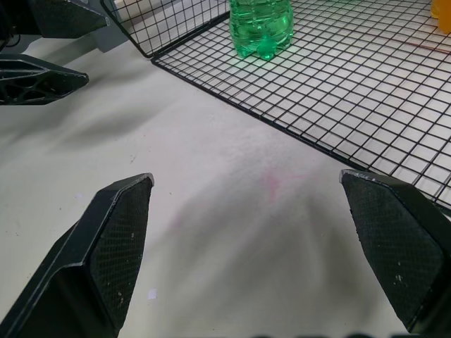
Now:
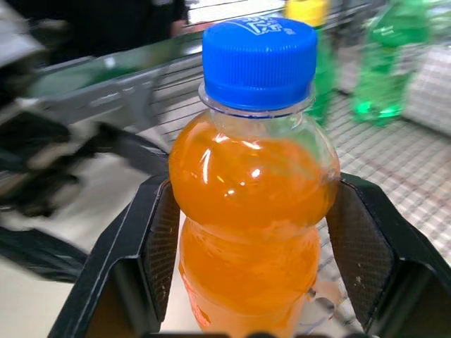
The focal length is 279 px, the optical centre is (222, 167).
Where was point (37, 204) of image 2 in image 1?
out of view
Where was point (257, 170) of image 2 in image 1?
out of view
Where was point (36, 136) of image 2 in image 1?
out of view
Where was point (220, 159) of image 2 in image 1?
out of view
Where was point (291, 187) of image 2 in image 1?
out of view
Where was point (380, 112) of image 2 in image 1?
out of view
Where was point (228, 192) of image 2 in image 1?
out of view
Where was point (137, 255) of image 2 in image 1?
on the gripper
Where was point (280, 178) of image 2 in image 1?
out of view
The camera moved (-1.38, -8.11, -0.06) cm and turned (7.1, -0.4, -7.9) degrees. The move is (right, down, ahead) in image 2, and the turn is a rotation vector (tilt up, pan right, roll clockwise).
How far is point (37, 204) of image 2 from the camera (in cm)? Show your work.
In image 1: out of view, so can't triangulate
Depth ≈ 15.0 cm
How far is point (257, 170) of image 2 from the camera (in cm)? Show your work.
In image 1: out of view, so can't triangulate
Depth ≈ 7.0 cm
